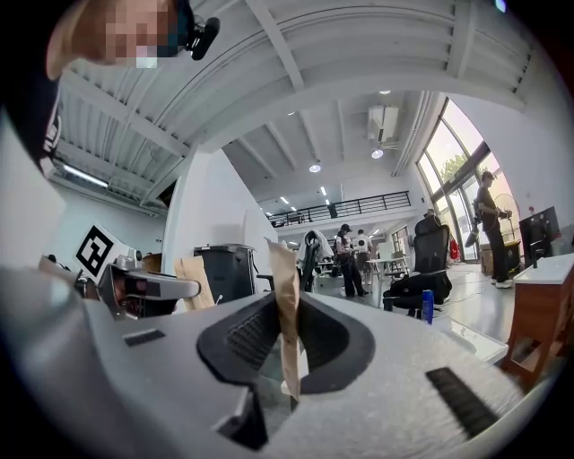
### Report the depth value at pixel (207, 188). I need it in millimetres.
2466mm from the camera.

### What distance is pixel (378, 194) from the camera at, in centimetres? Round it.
Pixel (378, 194) sits about 524cm away.

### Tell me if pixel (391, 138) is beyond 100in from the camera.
yep

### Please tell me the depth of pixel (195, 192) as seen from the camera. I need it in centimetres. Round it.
138cm.

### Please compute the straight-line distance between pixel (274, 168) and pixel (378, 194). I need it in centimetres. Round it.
It's about 508cm.

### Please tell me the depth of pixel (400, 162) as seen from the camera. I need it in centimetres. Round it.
Around 410cm.

